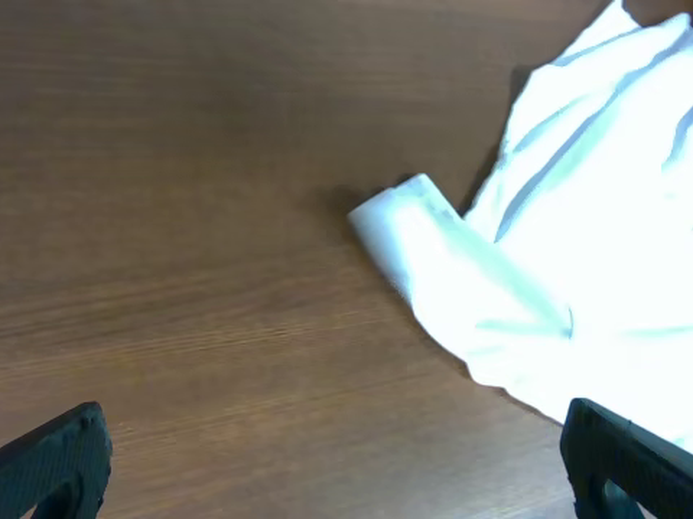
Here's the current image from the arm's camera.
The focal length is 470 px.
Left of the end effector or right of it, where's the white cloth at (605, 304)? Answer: Right.
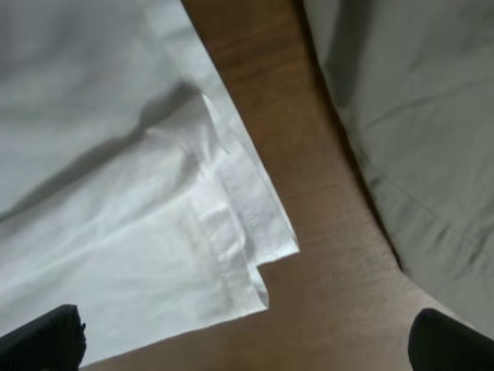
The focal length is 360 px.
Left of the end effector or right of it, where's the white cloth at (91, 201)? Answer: Left.
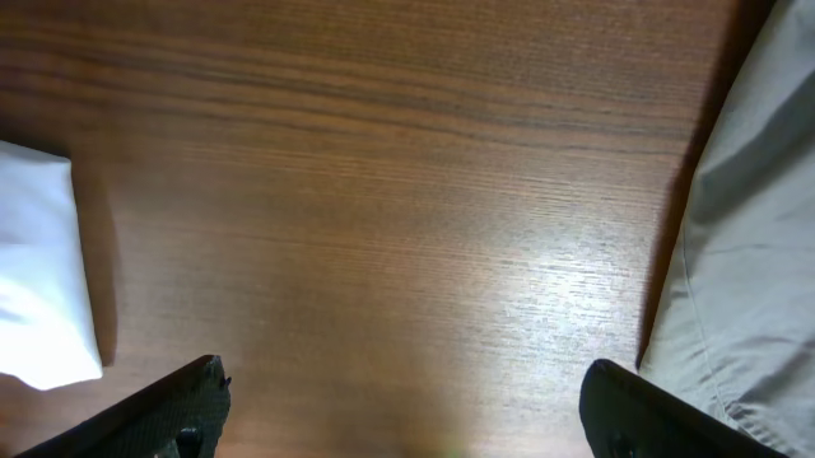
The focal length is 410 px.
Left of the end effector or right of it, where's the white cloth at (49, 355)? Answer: Left.
